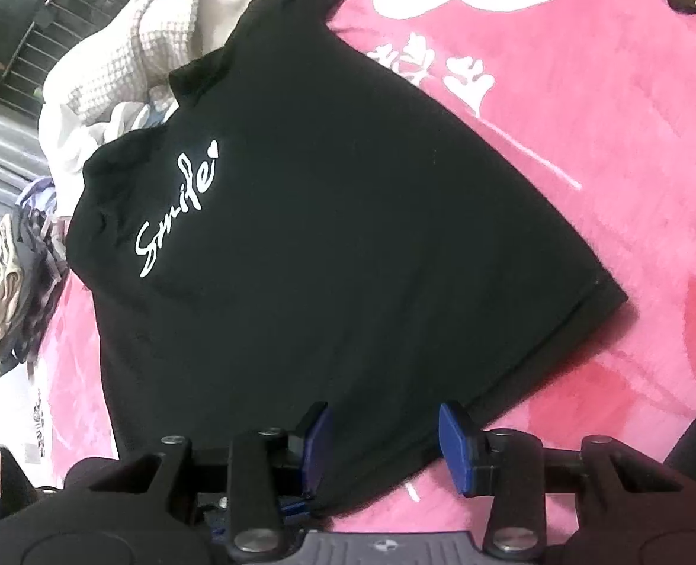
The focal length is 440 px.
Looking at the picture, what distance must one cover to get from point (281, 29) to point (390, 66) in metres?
0.184

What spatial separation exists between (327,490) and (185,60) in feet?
1.826

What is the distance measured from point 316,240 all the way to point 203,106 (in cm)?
28.8

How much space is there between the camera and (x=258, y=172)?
0.336 meters

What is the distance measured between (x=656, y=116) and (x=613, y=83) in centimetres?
3.3

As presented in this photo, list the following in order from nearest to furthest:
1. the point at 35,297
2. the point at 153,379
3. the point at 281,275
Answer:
the point at 281,275
the point at 153,379
the point at 35,297

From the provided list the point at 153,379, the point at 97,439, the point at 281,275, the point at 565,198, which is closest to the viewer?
the point at 565,198

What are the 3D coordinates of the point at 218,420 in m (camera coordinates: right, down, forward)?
(-0.094, 0.097, 0.295)

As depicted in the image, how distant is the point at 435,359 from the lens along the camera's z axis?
205 mm

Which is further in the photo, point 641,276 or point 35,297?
point 35,297

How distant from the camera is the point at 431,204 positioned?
224 mm

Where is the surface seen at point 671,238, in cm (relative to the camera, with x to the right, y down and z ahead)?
(13.7, -2.1, 15.1)

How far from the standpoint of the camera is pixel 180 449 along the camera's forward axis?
8.3 cm

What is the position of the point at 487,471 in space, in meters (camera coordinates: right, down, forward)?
(0.029, 0.039, 0.083)

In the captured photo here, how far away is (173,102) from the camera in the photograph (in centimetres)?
56.2

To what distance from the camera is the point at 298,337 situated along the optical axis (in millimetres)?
264

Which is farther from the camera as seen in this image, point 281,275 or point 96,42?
point 96,42

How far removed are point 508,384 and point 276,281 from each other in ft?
0.543

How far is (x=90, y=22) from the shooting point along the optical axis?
2.342 metres

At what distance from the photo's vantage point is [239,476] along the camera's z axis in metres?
0.074

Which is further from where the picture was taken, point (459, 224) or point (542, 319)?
point (459, 224)

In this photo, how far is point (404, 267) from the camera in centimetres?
22.7

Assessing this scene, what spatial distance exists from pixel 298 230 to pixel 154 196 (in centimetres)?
26.5
